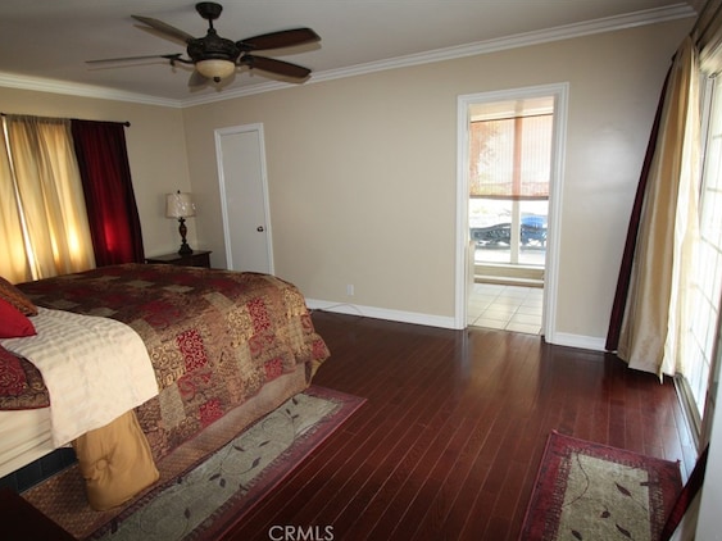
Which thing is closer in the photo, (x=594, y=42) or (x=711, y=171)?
(x=711, y=171)

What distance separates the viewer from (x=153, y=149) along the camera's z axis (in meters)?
5.04

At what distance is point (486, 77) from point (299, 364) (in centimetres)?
277

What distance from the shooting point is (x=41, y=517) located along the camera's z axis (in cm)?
116

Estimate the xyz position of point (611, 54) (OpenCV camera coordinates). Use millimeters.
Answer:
(1796, -1556, 3183)

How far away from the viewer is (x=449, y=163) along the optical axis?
3.91 meters

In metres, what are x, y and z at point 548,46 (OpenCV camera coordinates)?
(1.43, -1.72, 3.38)

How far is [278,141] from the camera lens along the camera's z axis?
4.75 metres

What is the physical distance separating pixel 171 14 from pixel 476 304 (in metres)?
4.06

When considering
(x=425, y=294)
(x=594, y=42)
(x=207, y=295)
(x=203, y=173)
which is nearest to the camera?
(x=207, y=295)

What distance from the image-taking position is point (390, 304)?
4493 mm

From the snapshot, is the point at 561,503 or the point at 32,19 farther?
the point at 32,19

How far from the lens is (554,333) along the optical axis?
3.75 meters

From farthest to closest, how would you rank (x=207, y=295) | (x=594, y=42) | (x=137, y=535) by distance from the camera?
(x=594, y=42) → (x=207, y=295) → (x=137, y=535)

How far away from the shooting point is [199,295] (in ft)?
8.25

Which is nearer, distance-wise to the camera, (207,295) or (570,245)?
(207,295)

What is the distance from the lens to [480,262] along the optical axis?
665 cm

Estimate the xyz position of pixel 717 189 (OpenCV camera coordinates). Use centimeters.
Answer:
(199, -45, 249)

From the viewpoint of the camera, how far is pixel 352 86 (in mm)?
4229

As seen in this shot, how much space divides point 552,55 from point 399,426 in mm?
2967

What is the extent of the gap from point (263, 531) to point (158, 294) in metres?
1.47

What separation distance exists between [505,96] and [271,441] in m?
3.13

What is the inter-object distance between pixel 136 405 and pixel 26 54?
3070 millimetres
